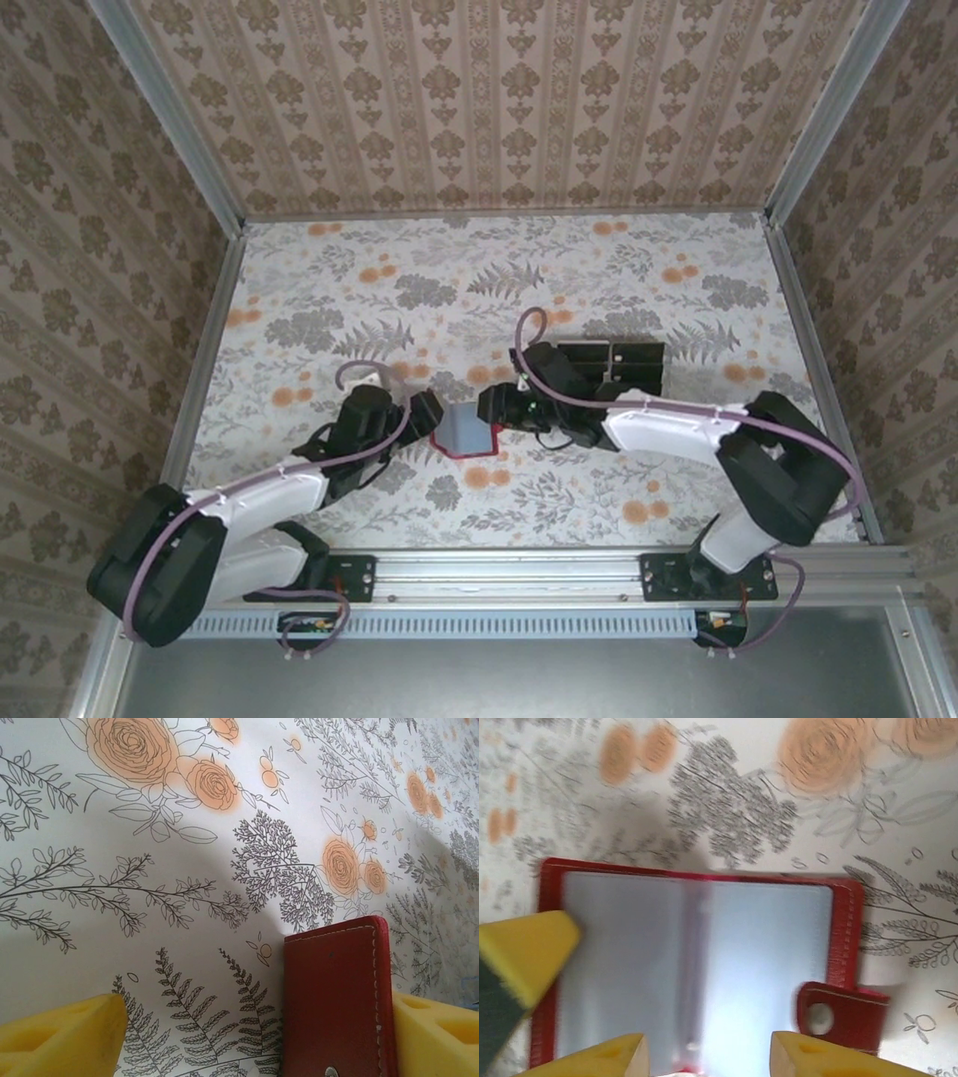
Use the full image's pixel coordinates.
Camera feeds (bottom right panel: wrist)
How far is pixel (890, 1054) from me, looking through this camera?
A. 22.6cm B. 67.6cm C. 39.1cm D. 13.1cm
D

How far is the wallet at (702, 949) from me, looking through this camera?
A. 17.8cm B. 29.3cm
A

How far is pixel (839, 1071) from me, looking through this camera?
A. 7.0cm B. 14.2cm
A

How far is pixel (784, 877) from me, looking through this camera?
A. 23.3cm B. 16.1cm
B

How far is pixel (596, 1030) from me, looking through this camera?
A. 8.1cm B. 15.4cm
B

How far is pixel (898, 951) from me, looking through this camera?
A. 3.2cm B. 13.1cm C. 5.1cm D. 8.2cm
B

